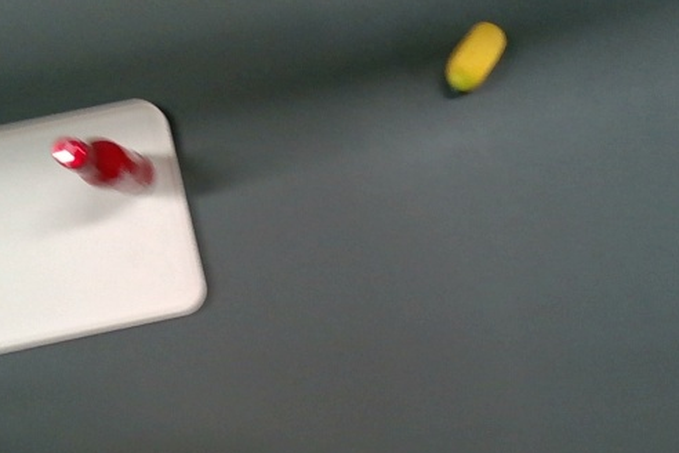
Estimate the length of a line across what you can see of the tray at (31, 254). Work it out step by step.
True span: about 26.9 cm
Edge pixels: (13, 125), (57, 341)
Span in pixels = sqrt((57 - 13)^2 + (341 - 125)^2) = 220 px
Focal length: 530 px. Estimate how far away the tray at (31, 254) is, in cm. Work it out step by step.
Distance from the camera = focal length * true span / span in pixels = 530 * 26.9 / 220 = 64.8 cm
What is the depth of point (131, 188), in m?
0.615
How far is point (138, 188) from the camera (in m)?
0.631
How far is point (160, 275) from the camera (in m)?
0.669
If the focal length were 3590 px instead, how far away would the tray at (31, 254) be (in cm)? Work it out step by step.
Distance from the camera = focal length * true span / span in pixels = 3590 * 26.9 / 220 = 439.0 cm
